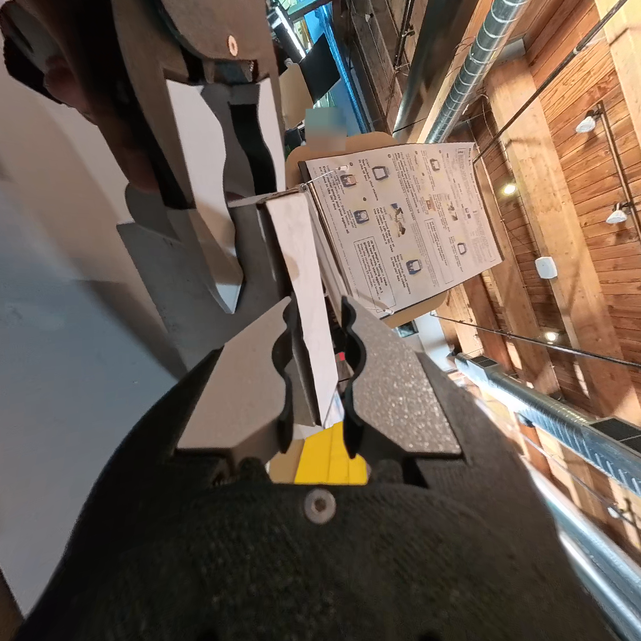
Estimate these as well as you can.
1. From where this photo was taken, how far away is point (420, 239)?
500 millimeters
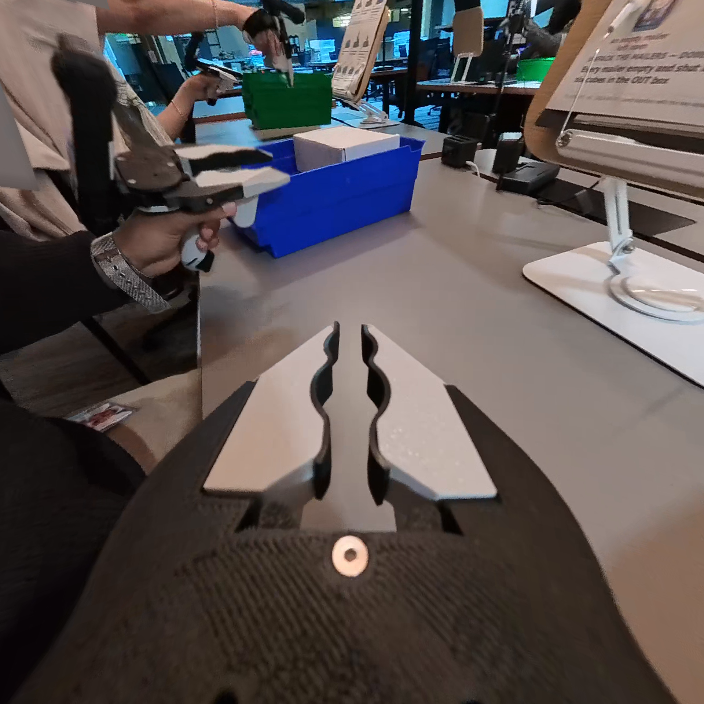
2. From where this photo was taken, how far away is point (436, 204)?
538 millimeters
